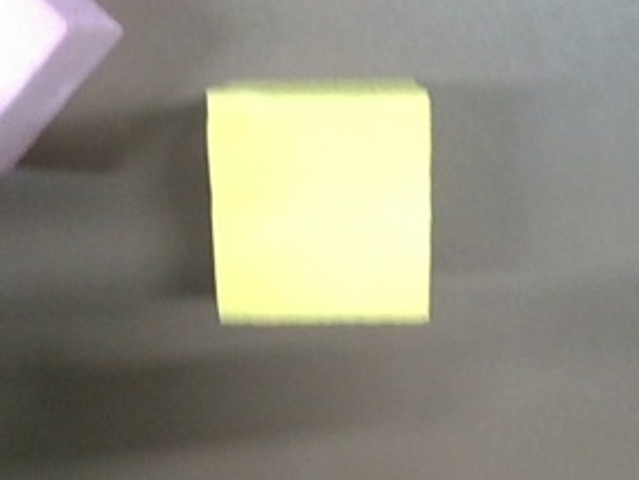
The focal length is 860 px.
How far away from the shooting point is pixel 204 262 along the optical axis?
0.295 meters

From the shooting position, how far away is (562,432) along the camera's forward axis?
309mm

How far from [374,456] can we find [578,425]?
74mm

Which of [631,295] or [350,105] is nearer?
[350,105]

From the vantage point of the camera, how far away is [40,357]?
0.306 metres

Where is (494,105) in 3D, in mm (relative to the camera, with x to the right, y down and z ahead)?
(58, -45, 281)

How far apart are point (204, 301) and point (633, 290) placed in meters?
0.149

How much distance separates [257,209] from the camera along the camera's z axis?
0.234 metres

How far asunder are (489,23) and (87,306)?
0.548 ft

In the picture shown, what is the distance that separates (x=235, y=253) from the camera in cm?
23.7

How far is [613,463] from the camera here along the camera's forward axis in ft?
1.022

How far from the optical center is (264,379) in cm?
30.6

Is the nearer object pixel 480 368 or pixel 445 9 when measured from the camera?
pixel 445 9

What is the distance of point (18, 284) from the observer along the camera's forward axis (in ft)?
0.982

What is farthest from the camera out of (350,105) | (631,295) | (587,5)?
(631,295)

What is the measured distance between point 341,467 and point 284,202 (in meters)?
0.124

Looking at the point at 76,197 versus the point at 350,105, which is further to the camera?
the point at 76,197

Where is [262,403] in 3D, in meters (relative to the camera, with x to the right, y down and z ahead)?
(-0.020, 0.058, 0.308)

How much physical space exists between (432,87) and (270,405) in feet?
0.411

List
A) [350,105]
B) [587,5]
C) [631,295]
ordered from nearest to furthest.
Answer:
[350,105]
[587,5]
[631,295]

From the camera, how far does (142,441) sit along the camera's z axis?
1.025 feet

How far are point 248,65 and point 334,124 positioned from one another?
65 millimetres

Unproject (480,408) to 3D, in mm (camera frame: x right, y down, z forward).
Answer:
(58, 60, 308)
